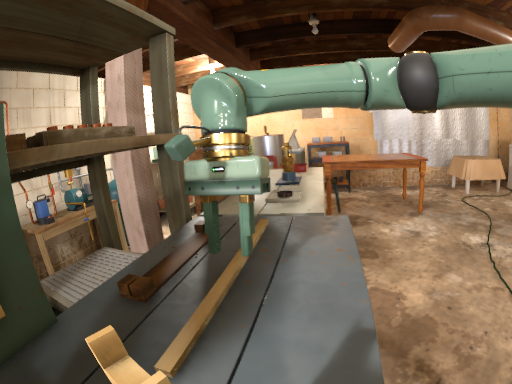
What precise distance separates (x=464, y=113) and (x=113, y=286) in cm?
559.7

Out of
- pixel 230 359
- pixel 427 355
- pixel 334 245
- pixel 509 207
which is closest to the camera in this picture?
pixel 230 359

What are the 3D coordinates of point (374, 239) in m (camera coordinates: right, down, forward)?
(1.180, 0.473, 2.336)

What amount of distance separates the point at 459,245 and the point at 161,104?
260.6 centimetres

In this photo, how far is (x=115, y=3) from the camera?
378 millimetres

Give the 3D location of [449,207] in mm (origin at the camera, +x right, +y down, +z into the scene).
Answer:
(2689, 215, 2850)

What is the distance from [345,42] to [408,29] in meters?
1.50

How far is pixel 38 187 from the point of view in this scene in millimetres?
1855

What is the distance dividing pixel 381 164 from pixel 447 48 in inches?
82.53

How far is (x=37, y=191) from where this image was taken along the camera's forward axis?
72.55 inches

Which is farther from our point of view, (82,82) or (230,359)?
(82,82)

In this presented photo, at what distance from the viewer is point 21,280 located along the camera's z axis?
211 millimetres

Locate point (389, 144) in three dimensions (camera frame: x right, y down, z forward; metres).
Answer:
(2.439, -0.868, 4.192)

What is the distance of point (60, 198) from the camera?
2122mm

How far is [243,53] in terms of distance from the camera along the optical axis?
116.63 inches

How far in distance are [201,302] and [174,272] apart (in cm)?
11.4

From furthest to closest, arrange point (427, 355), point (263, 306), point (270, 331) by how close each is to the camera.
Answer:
point (427, 355)
point (263, 306)
point (270, 331)

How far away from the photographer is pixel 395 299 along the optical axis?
1.40m

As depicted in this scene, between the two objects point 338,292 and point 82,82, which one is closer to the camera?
point 338,292

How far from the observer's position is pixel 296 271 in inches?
14.89

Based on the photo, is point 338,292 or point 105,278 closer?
point 338,292

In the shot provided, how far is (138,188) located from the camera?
1.22 metres

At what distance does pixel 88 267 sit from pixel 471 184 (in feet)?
18.88
